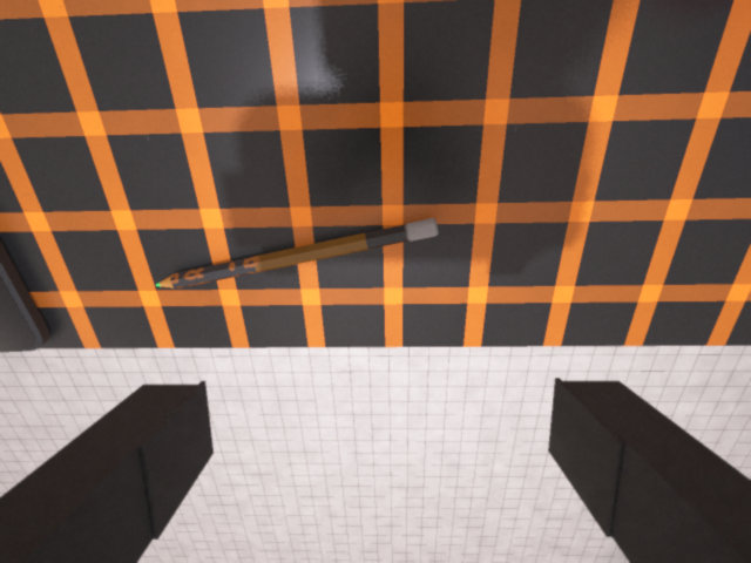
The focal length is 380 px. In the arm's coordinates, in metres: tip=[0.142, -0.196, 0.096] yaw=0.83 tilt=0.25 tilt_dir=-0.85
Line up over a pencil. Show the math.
Pencil: at (303, 253)
Spot straight below the gripper: (384, 258)
Error right in the image ≈ -0.037 m
Error up in the image ≈ 0.006 m
Image right, in the arm's axes = (cos(yaw), sin(yaw)) = (cos(0.83), sin(0.83)) = (0.675, 0.738)
Image up, in the arm's axes = (-sin(yaw), cos(yaw)) = (-0.738, 0.675)
Move = error right × image right + error up × image up = -0.037 × (0.675, 0.738) + 0.006 × (-0.738, 0.675) = (-0.029, -0.023) m
Target = tip + move = (0.142, -0.196) + (-0.029, -0.023) = (0.113, -0.219) m
Distance to move = √((-0.029)² + (-0.023)²) = 0.037 m
Lined up to begin with (within 0.02 m)? 0.037 ≥ 0.02, so no
